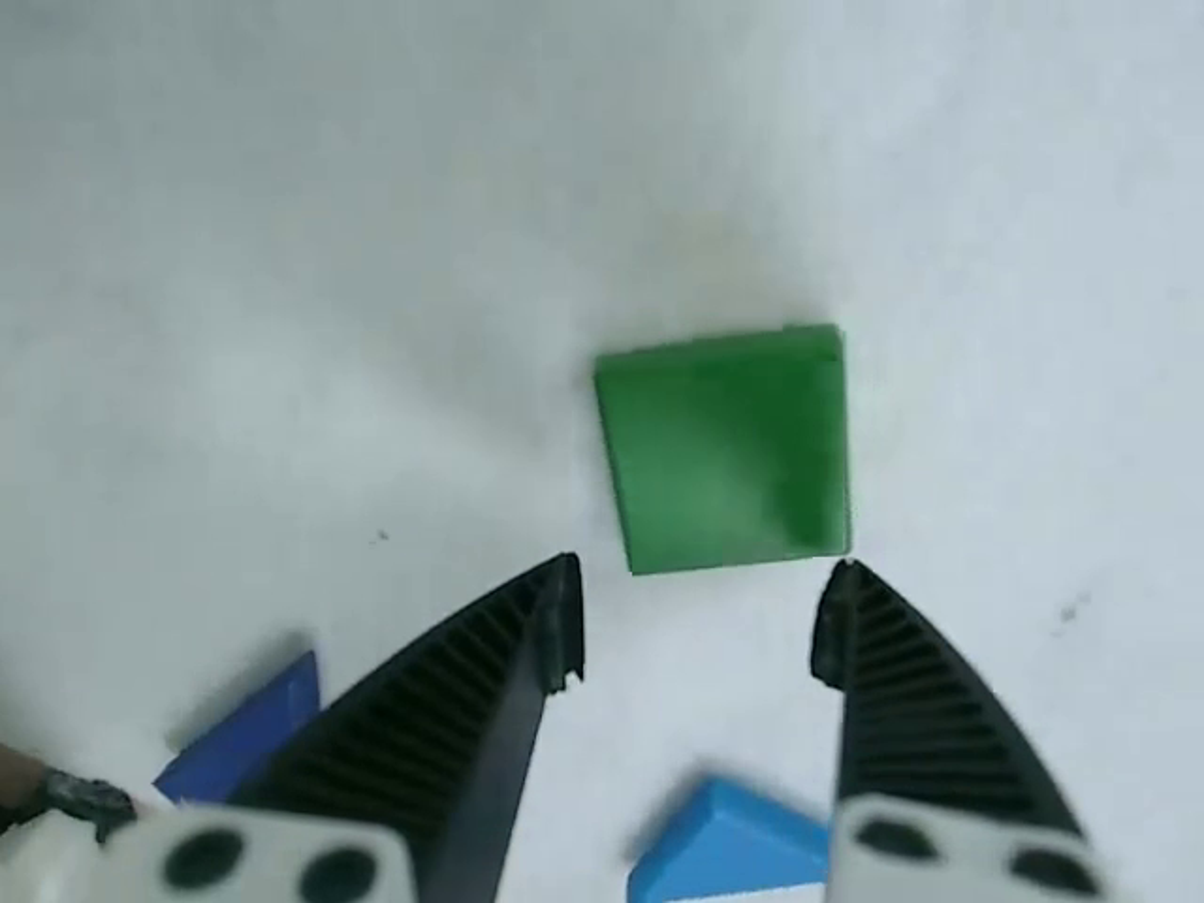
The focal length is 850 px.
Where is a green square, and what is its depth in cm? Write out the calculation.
Pixel: (725, 448)
Edge pixels: (608, 461), (848, 437)
Size in the image = sqrt((848 - 608)^2 + (461 - 437)^2) = 241 px
Real size: about 3.8 cm
Depth = focal length * real size / size in the image = 850 * 3.8 / 241 = 13.4 cm
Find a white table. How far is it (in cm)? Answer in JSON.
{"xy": [283, 226], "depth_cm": 12.9}
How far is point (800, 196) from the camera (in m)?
0.127
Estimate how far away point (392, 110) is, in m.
0.121
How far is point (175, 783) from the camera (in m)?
0.175
